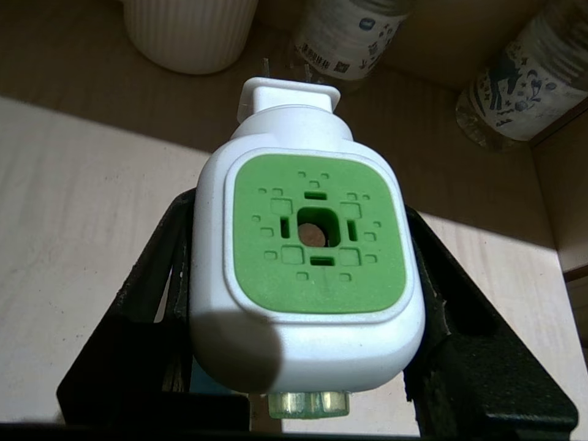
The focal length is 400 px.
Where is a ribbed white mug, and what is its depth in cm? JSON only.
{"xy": [187, 32], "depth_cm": 26.8}
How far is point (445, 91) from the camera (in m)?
0.375
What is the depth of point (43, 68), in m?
0.269
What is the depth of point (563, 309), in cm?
29.5
